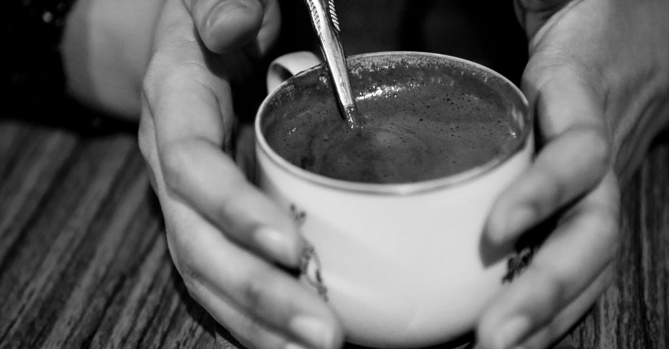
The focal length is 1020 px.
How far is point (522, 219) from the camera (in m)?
0.287
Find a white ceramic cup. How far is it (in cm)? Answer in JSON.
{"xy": [397, 226], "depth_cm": 28.4}
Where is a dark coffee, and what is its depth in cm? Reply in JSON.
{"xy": [392, 123], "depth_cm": 34.7}
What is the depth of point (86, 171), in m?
0.476
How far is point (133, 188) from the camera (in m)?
0.460
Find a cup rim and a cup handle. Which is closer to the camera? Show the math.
Cup rim: pixel (402, 185), depth ≈ 27.9 cm
Cup handle: pixel (289, 67), depth ≈ 35.5 cm
Compare the depths: 27.9 < 35.5
Closer: cup rim
